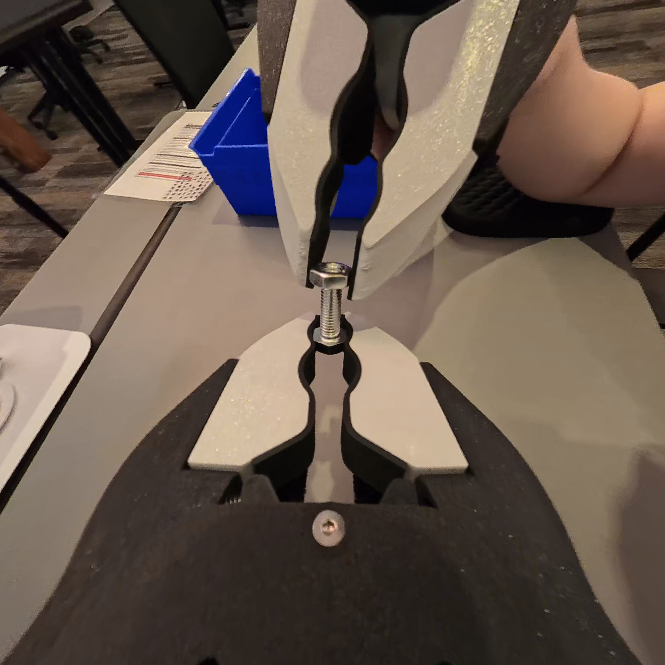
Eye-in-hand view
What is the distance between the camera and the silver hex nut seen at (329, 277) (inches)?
3.7 inches
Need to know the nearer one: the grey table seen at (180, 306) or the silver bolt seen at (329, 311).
the silver bolt
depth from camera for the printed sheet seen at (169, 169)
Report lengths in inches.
19.8 inches
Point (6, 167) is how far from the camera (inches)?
86.9 inches
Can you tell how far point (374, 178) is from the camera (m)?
0.315 metres
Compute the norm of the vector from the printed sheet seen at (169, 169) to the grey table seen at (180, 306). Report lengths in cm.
32.3 centimetres
